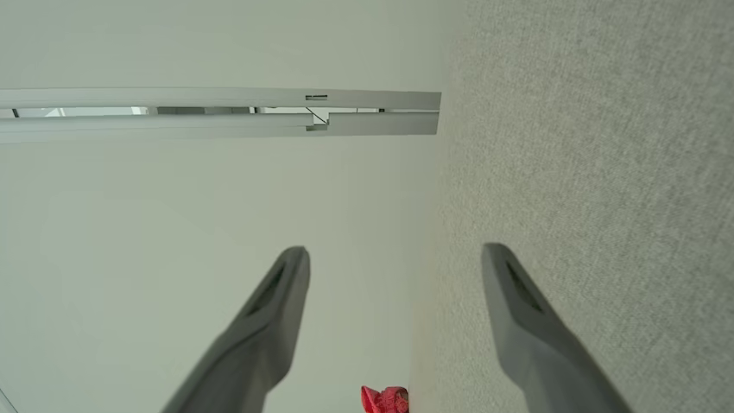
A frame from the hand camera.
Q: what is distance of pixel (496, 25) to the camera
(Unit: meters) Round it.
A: about 0.29 m
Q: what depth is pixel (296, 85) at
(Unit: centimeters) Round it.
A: about 70 cm
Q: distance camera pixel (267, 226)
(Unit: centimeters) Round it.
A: about 83 cm
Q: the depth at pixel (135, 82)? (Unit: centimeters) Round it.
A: about 68 cm
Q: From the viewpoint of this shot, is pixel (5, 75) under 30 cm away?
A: no
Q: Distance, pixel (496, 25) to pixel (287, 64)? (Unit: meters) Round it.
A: about 0.46 m
